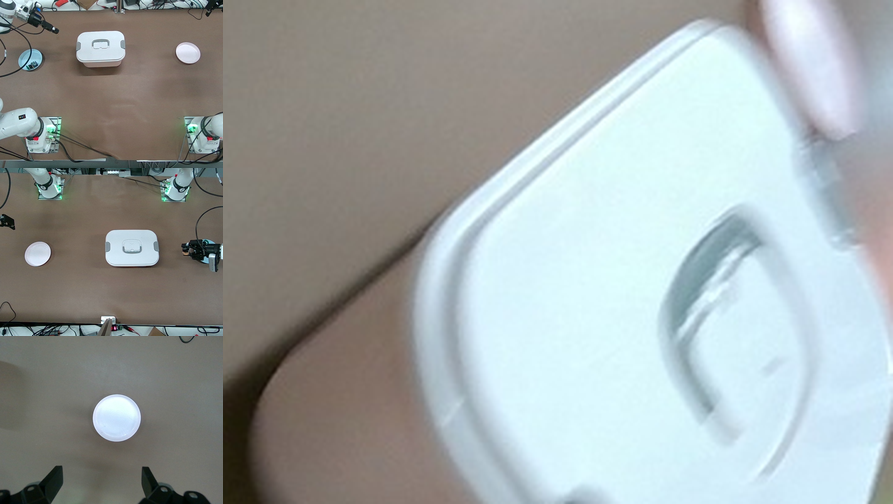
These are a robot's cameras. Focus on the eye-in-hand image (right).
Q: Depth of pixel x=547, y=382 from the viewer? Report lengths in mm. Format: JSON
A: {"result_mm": 300}
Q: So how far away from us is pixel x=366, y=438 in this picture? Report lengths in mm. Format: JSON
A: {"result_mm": 295}
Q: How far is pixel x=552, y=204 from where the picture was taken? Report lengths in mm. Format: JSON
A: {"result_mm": 335}
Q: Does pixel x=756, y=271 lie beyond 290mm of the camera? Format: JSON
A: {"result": true}
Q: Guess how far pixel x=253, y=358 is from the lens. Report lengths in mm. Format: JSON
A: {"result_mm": 403}
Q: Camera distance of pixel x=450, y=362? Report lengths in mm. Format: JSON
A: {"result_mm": 275}
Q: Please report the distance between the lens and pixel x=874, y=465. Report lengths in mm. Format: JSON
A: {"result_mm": 478}
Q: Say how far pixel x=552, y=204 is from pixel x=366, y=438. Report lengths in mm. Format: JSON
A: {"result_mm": 102}
